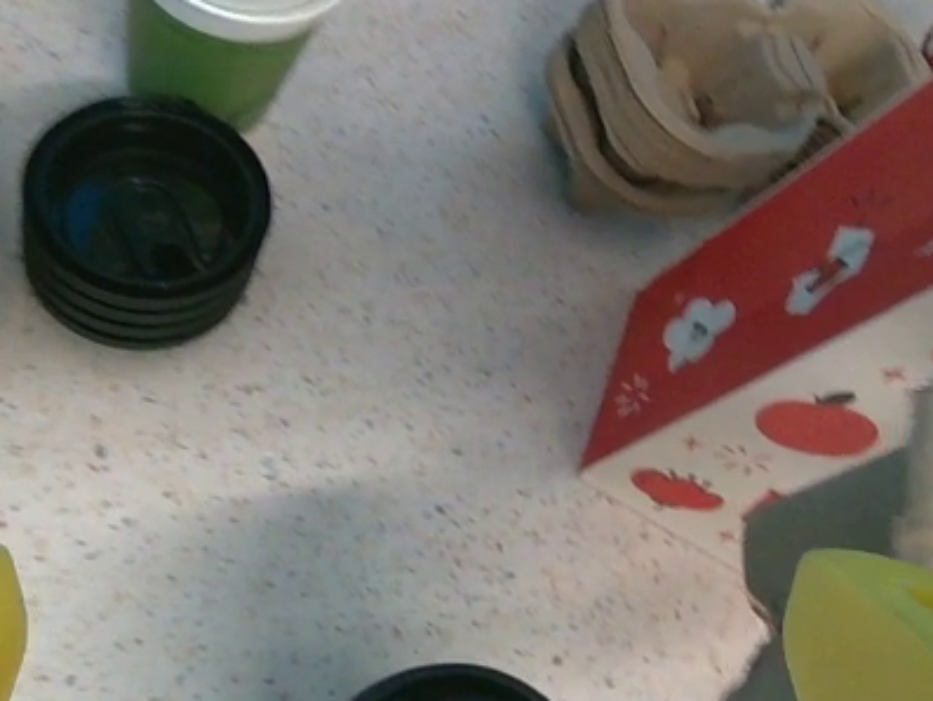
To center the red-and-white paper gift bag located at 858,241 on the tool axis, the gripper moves 15 cm right and 6 cm down.
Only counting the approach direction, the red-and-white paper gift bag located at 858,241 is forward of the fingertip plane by 21 cm.
